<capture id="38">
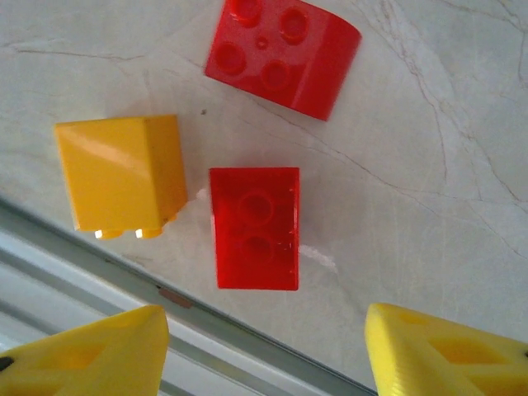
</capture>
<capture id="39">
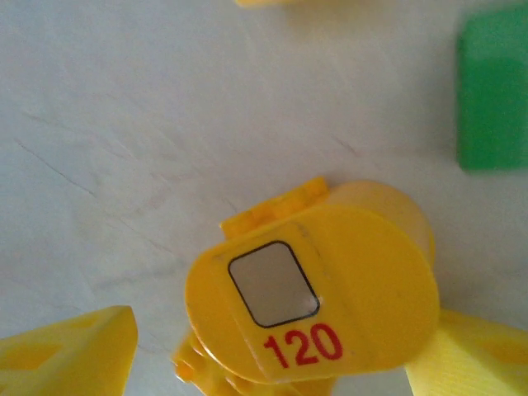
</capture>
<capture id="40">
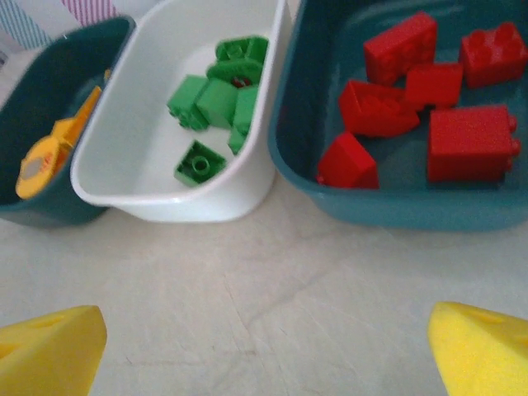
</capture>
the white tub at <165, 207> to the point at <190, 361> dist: 4.1 inches
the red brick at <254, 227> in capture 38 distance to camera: 4.6 inches
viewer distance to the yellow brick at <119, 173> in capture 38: 4.3 inches
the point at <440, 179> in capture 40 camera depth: 8.0 inches
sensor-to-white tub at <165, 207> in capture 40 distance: 8.5 inches
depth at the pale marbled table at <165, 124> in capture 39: 4.6 inches
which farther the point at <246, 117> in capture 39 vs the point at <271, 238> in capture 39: The point at <246, 117> in capture 39
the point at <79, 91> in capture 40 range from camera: 16.9 inches
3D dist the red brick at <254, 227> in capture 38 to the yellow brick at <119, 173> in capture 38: 1.9 inches
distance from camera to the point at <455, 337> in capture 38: 2.7 inches
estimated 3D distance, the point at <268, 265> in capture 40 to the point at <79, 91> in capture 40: 14.7 inches
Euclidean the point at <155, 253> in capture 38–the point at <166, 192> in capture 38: 1.7 inches
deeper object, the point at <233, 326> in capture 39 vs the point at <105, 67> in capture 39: The point at <105, 67> in capture 39
